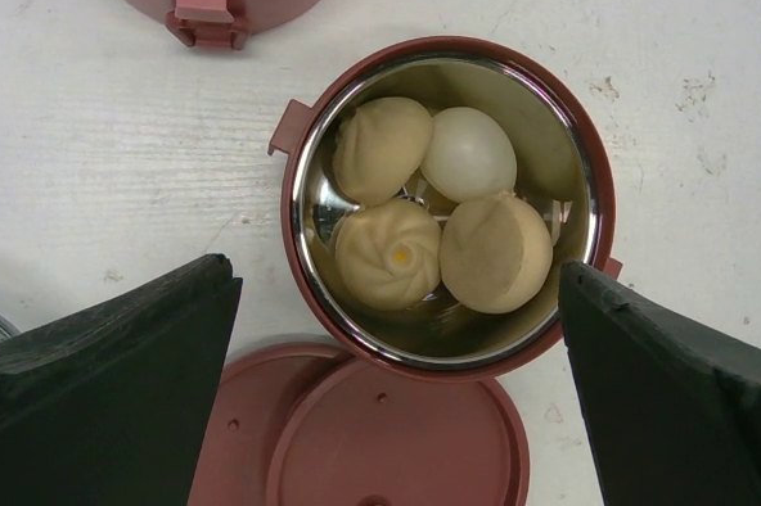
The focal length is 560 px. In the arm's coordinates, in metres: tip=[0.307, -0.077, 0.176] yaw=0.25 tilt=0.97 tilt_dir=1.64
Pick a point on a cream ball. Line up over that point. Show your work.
Cream ball: pixel (383, 136)
Going straight down, the gripper lands at: (335, 252)
Error right in the image ~ 0.018 m
Error up in the image ~ 0.055 m
Image right, in the arm's axes = (cos(yaw), sin(yaw)) = (cos(0.25), sin(0.25)) = (0.969, 0.247)
Image up, in the arm's axes = (-sin(yaw), cos(yaw)) = (-0.247, 0.969)
Move = error right * image right + error up * image up = 0.018 * (0.969, 0.247) + 0.055 * (-0.247, 0.969) = (0.004, 0.058) m
Goal = tip + move = (0.307, -0.077) + (0.004, 0.058) = (0.311, -0.019) m
Length of the move = sqrt(0.004**2 + 0.058**2) = 0.058 m
Lined up to begin with (within 0.02 m)? 0.058 >= 0.02, so no
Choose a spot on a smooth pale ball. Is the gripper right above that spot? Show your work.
Smooth pale ball: pixel (467, 166)
Going straight down, the gripper lands at: (335, 252)
Error right in the image ~ 0.064 m
Error up in the image ~ 0.045 m
Image right, in the arm's axes = (cos(yaw), sin(yaw)) = (cos(0.25), sin(0.25)) = (0.969, 0.247)
Image up, in the arm's axes = (-sin(yaw), cos(yaw)) = (-0.247, 0.969)
Move = error right * image right + error up * image up = 0.064 * (0.969, 0.247) + 0.045 * (-0.247, 0.969) = (0.051, 0.059) m
Goal = tip + move = (0.307, -0.077) + (0.051, 0.059) = (0.358, -0.018) m
Length of the move = sqrt(0.051**2 + 0.059**2) = 0.078 m
Lined up (within 0.02 m)? 0.078 >= 0.02, so no
